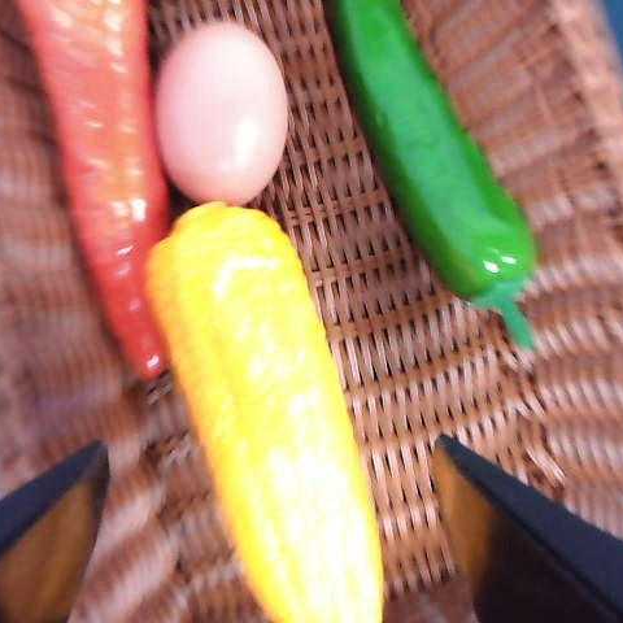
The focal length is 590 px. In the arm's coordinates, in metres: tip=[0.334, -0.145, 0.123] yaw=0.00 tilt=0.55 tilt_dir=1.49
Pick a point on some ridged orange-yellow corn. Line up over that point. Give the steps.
Ridged orange-yellow corn: at (253, 366)
Where the gripper would land: (270, 447)
Offset right in the image ≈ -0.005 m
Offset up in the image ≈ 0.022 m
Image right, in the arm's axes = (cos(yaw), sin(yaw)) = (cos(0.00), sin(0.00)) = (1.000, 0.000)
Image up, in the arm's axes = (-sin(yaw), cos(yaw)) = (0.000, 1.000)
Move = offset right × image right + offset up × image up = -0.005 × (1.000, 0.000) + 0.022 × (0.000, 1.000) = (-0.005, 0.022) m
Target = tip + move = (0.334, -0.145) + (-0.005, 0.022) = (0.329, -0.123) m
Length of the move = √((-0.005)² + 0.022²) = 0.023 m
Lined up before moving (within 0.02 m)? 0.023 ≥ 0.02, so no
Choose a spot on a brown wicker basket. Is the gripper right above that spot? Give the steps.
Brown wicker basket: at (576, 414)
Where the gripper would land: (270, 447)
Offset right in the image ≈ 0.104 m
Offset up in the image ≈ 0.009 m
Image right, in the arm's axes = (cos(yaw), sin(yaw)) = (cos(0.00), sin(0.00)) = (1.000, 0.000)
Image up, in the arm's axes = (-sin(yaw), cos(yaw)) = (0.000, 1.000)
Move = offset right × image right + offset up × image up = 0.104 × (1.000, 0.000) + 0.009 × (0.000, 1.000) = (0.104, 0.009) m
Target = tip + move = (0.334, -0.145) + (0.104, 0.009) = (0.438, -0.136) m
Length of the move = √(0.104² + 0.009²) = 0.104 m
Lined up (within 0.02 m)? 0.104 ≥ 0.02, so no
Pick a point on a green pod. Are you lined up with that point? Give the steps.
Green pod: at (461, 214)
Where the gripper would land: (270, 447)
Offset right in the image ≈ 0.062 m
Offset up in the image ≈ 0.072 m
Image right, in the arm's axes = (cos(yaw), sin(yaw)) = (cos(0.00), sin(0.00)) = (1.000, 0.000)
Image up, in the arm's axes = (-sin(yaw), cos(yaw)) = (0.000, 1.000)
Move = offset right × image right + offset up × image up = 0.062 × (1.000, 0.000) + 0.072 × (0.000, 1.000) = (0.062, 0.072) m
Target = tip + move = (0.334, -0.145) + (0.062, 0.072) = (0.396, -0.073) m
Length of the move = √(0.062² + 0.072²) = 0.095 m
Lined up (within 0.02 m)? 0.095 ≥ 0.02, so no
